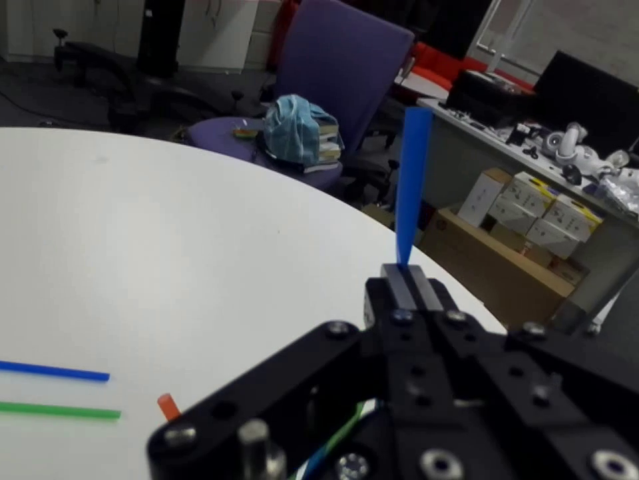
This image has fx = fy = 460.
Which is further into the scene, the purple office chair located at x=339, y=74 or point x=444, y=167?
point x=444, y=167

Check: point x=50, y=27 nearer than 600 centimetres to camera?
yes

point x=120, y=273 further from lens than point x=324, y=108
no

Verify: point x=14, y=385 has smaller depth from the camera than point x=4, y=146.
yes

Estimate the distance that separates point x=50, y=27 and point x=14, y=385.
about 297.5 centimetres

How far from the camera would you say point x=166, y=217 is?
about 75.5 centimetres

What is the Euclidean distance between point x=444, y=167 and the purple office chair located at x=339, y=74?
about 93.9 centimetres

